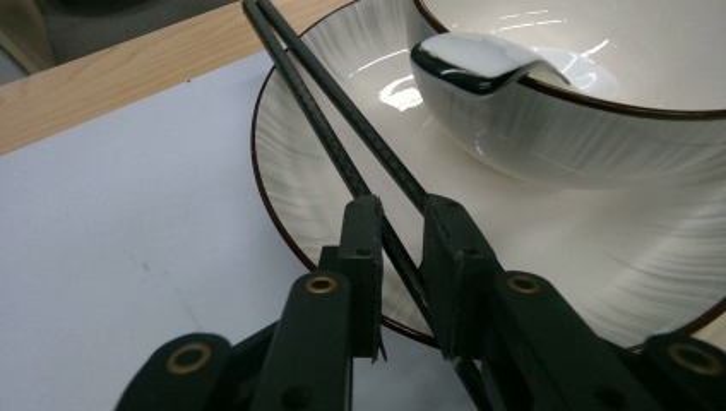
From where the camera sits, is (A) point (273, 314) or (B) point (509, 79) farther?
(A) point (273, 314)

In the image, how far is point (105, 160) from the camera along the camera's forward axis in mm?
173

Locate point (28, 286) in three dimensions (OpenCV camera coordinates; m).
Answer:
(-0.128, 0.032, 0.141)

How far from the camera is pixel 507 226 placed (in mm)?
137

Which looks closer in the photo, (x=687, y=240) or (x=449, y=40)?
(x=449, y=40)

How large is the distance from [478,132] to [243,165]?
0.349 ft

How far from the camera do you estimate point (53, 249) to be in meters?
0.15

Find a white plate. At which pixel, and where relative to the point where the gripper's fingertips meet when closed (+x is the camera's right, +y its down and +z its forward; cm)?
(297, 170), offset (-3.5, -2.0, 3.1)

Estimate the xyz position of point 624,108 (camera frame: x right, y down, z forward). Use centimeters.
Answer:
(5.6, -2.1, 7.9)

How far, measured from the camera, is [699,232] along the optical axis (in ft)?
0.39

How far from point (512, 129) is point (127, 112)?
187 mm

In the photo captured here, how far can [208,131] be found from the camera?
18.0cm

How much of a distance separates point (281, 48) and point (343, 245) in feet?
0.33

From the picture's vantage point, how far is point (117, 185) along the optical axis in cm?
16.5

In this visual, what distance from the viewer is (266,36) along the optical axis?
5.95 inches

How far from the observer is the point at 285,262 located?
142mm

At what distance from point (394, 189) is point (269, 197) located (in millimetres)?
50

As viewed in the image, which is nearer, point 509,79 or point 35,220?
point 509,79
